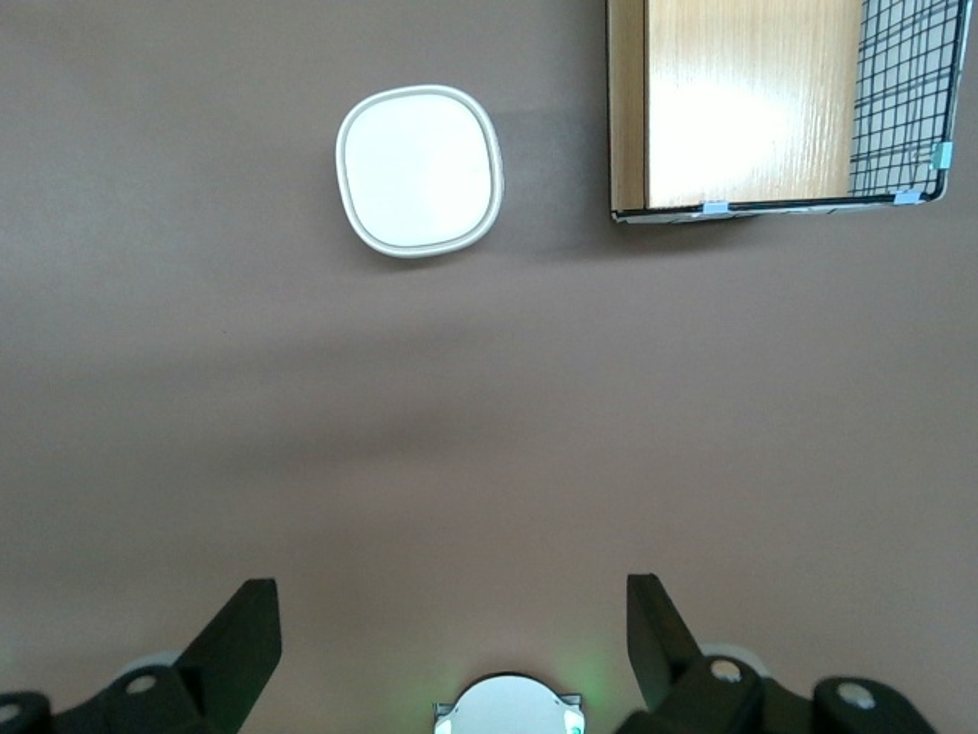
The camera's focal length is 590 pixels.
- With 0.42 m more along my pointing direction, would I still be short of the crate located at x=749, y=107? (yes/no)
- no
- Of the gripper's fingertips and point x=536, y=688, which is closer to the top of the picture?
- the gripper's fingertips
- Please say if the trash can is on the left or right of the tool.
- left
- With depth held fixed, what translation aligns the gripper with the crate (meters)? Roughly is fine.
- right: 0.20 m and up: 0.21 m
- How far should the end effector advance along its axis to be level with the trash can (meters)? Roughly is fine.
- ~0.34 m
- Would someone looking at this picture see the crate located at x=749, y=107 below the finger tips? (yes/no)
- no
